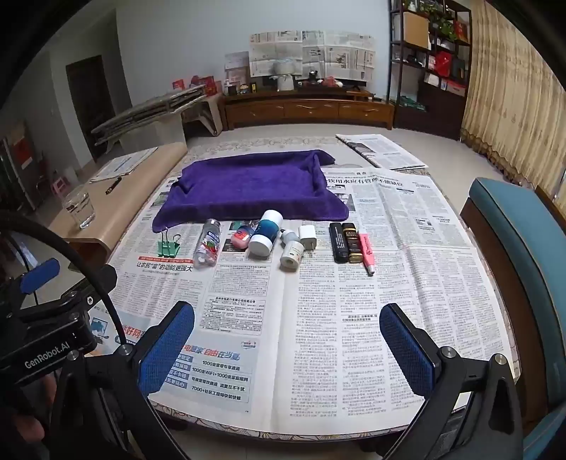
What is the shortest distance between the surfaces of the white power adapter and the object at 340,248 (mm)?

about 26 mm

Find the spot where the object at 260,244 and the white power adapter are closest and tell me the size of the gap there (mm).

about 33 mm

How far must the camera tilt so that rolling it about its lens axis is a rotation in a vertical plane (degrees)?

about 44°

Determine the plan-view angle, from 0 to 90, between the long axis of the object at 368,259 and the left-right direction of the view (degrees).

about 87°

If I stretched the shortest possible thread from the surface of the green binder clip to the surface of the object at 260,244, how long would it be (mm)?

about 141 mm

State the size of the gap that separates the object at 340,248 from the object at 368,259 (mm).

about 24 mm

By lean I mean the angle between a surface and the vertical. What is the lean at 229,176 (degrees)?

about 87°

